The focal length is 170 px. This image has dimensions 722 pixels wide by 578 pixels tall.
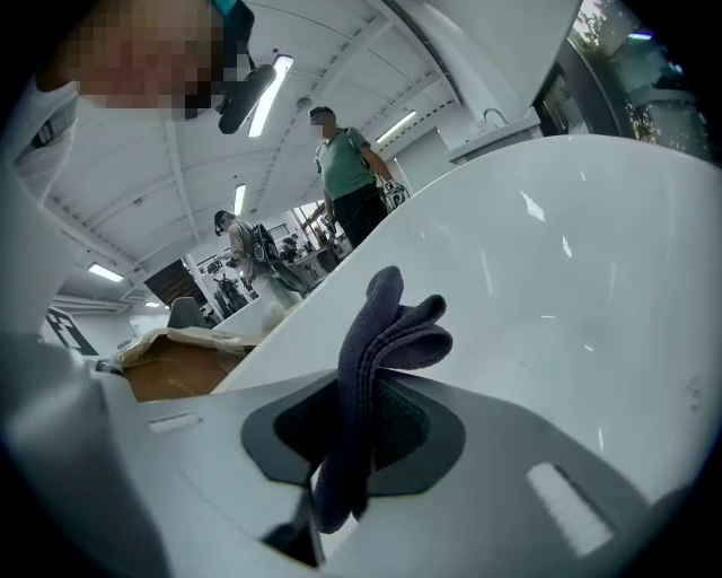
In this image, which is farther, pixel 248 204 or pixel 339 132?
pixel 248 204

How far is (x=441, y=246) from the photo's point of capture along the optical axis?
565 millimetres

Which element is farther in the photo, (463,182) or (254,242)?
(254,242)

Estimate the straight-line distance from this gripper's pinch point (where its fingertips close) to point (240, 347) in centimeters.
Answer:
22.4

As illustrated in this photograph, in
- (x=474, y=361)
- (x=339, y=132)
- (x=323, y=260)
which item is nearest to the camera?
(x=474, y=361)

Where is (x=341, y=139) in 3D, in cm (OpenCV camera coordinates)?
(-15.8, -114.8, 109.7)

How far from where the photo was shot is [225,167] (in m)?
2.136

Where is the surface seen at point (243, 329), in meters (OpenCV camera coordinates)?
(-1.371, 0.508, 1.717)

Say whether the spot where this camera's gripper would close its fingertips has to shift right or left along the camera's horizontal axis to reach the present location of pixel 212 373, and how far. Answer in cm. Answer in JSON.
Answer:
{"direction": "left", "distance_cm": 23.4}

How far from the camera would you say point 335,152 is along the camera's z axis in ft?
3.704

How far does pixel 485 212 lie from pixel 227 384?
780 mm

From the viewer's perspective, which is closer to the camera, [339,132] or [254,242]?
[339,132]

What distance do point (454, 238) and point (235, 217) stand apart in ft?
6.751

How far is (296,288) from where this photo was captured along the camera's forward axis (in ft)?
5.834

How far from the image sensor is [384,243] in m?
0.465

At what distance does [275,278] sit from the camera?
1.686 metres

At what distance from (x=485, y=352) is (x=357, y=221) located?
1.207 m

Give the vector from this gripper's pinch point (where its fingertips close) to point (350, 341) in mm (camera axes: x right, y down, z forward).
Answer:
(1, -22, -15)

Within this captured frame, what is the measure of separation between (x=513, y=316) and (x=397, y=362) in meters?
0.589

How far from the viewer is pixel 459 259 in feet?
1.793

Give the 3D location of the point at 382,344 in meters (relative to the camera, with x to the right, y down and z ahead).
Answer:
(0.012, 0.033, 0.092)

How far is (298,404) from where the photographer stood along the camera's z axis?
6.4cm

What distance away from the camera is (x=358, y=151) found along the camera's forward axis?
1.125 m

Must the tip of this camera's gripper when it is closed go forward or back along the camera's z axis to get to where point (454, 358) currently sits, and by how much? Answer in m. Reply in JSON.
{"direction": "forward", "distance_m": 0.352}

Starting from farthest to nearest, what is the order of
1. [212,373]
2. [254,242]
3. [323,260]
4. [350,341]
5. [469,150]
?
[323,260]
[254,242]
[469,150]
[212,373]
[350,341]

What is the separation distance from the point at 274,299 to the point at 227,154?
2579 millimetres
